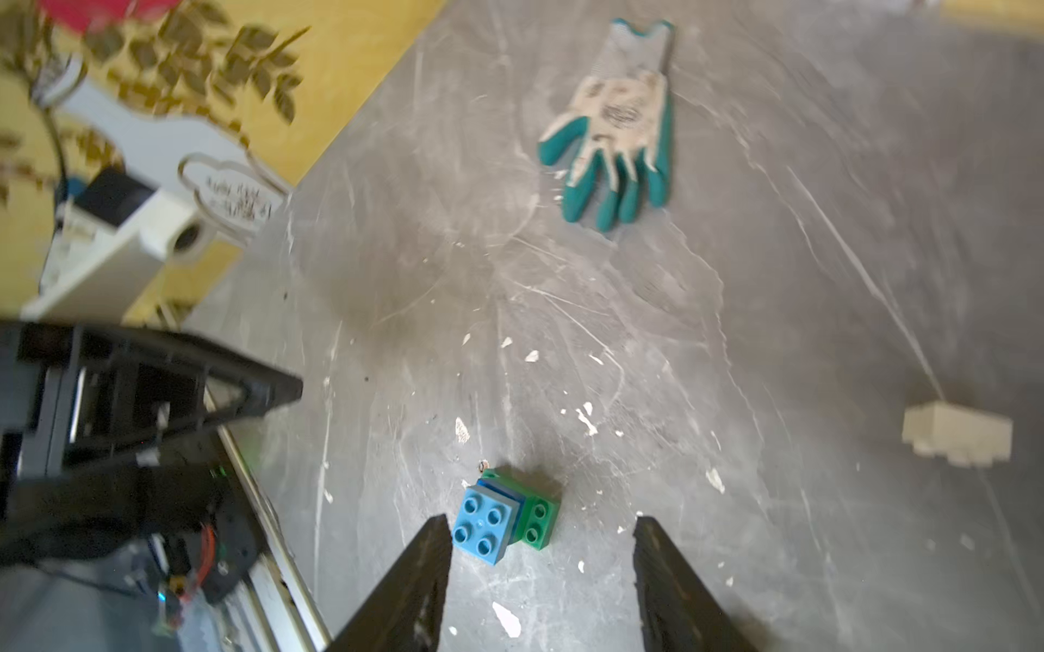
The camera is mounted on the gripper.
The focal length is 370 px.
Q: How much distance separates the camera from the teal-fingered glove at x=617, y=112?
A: 361 millimeters
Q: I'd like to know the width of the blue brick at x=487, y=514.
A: 36 millimeters
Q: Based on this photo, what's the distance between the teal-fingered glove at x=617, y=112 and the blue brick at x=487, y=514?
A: 351 millimeters
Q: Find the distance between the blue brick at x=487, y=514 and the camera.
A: 228 millimeters
